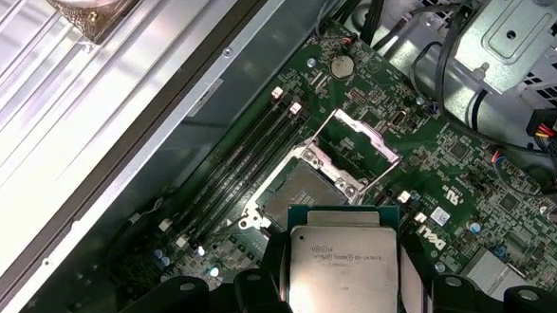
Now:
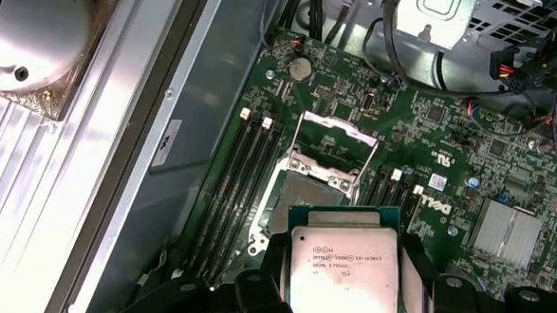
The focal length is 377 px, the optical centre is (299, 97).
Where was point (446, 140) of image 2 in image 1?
[461, 179]
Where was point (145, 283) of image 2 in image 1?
[136, 221]
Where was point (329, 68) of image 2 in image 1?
[370, 75]
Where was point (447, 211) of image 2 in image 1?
[440, 247]
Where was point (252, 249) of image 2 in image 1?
[243, 223]
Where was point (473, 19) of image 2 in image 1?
[529, 71]
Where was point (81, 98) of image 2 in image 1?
[123, 28]
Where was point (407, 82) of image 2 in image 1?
[442, 111]
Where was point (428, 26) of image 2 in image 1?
[486, 64]
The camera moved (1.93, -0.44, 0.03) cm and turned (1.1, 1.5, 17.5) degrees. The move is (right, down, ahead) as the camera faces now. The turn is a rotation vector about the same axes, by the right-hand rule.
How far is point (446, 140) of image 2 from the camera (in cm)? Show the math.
Match in image 1: (461, 179)
Lens distortion: small
Without the rotation = (461, 179) rotated by (-1.1, -1.5, -17.5) degrees = (468, 135)
Shift in x = 468 - 446 = 22 px
Pixels from centre = 468 - 299 = 169 px
Depth = (focal length * move right - pixels from centre * move ahead) / shift = (377 * 1.93 - 169 * 0.03) / 22 = (727.61 - 5.07) / 22 = 722.54 / 22 = 32.8 cm
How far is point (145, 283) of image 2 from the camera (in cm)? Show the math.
Match in image 1: (136, 221)
Lens distortion: small
Without the rotation = (136, 221) rotated by (-1.1, -1.5, -17.5) degrees = (170, 276)
Shift in x = 170 - 145 = 25 px
Pixels from centre = 170 - 299 = -129 px
Depth = (focal length * move right - pixels from centre * move ahead) / shift = (377 * 1.93 - (-129) * 0.03) / 25 = (727.61 - (-3.87)) / 25 = 731.48 / 25 = 29.3 cm
